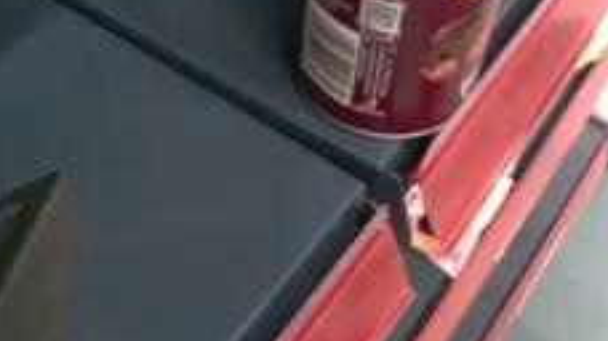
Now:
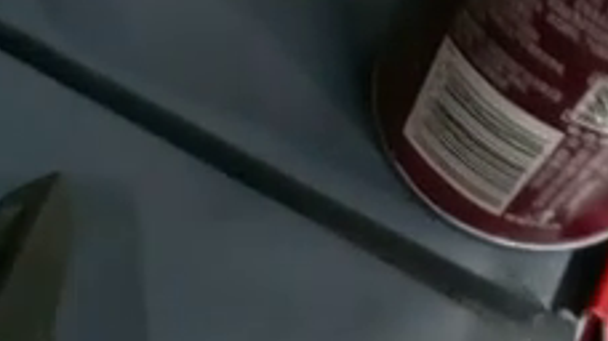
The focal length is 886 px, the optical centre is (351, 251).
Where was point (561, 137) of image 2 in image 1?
[359, 37]
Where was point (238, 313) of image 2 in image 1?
[197, 151]
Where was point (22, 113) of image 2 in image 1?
[93, 48]
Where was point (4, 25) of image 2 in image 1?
[89, 6]
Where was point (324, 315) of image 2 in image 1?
[245, 157]
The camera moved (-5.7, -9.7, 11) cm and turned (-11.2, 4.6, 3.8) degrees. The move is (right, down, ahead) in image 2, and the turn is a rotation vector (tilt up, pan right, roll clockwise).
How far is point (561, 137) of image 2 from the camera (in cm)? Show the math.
In image 1: (359, 37)
Lens distortion: small
Corrected for the turn = (359, 37) rotated by (11.2, -4.6, -3.8) degrees = (264, -157)
Disparity in x = 264 - 561 = -297 px
Pixels from centre = 264 - 351 = -87 px
Depth = (focal length * move right - pixels from centre * move ahead) / disparity = (886 * (-5.7) - (-87) * 11) / (-297) = (-5050.2 - (-957)) / (-297) = -4093.2 / (-297) = 13.8 cm
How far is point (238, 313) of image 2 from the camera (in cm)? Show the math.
In image 1: (197, 151)
Lens distortion: small
Corrected for the turn = (197, 151) rotated by (11.2, -4.6, -3.8) degrees = (102, -20)
Disparity in y = -20 - 313 = -333 px
Pixels from centre = -20 - 251 = -271 px
Depth = (focal length * move down - pixels from centre * move ahead) / disparity = (886 * (-9.7) - (-271) * 11) / (-333) = (-8594.2 - (-2981)) / (-333) = -5613.2 / (-333) = 16.9 cm
